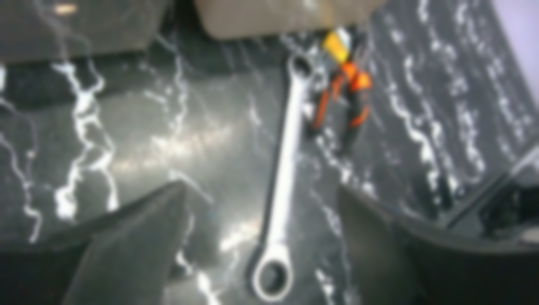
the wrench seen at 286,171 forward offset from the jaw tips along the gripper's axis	6.7 centimetres
